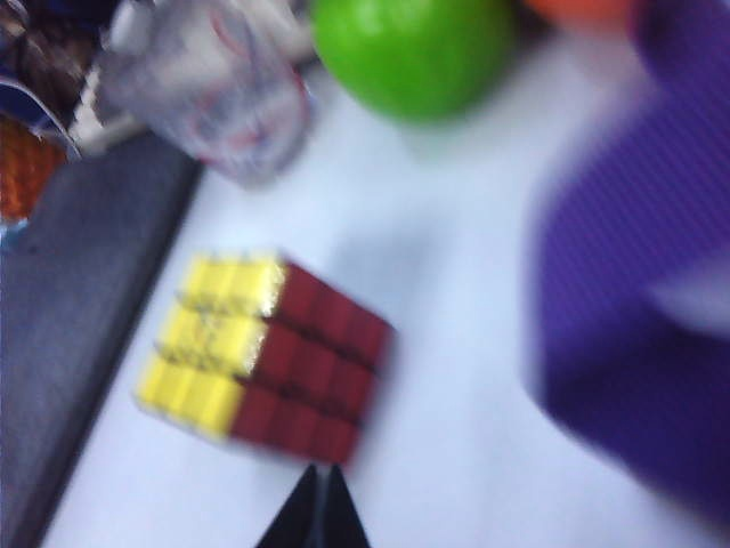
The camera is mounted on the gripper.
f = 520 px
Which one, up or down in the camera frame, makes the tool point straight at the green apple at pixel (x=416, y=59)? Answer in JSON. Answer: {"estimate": "up"}
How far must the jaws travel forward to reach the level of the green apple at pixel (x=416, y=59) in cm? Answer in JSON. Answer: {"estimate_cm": 13}
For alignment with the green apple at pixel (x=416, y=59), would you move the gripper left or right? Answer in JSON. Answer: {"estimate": "right"}
